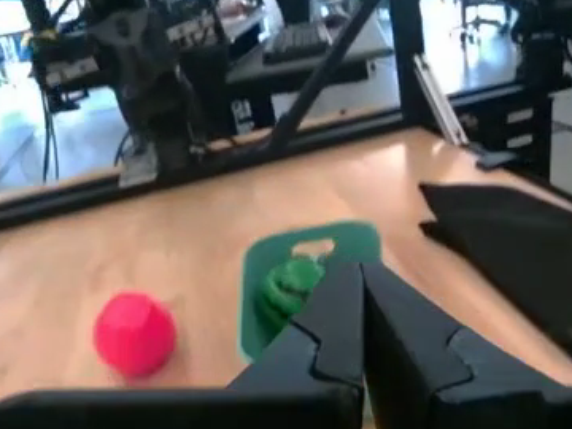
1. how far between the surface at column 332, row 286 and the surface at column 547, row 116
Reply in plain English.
As the crow flies, the surface at column 332, row 286 to the surface at column 547, row 116 is 33.9 inches.
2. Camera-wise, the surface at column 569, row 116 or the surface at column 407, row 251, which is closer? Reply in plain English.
Checking the surface at column 569, row 116 against the surface at column 407, row 251, the one with less depth is the surface at column 407, row 251.
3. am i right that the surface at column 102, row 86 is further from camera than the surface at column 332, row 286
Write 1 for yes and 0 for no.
1
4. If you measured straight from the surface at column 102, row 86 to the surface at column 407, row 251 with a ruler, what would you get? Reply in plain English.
The vector from the surface at column 102, row 86 to the surface at column 407, row 251 has a length of 13.1 inches.
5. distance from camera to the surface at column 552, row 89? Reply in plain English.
Seen from the camera, the surface at column 552, row 89 lies at a depth of 31.8 inches.
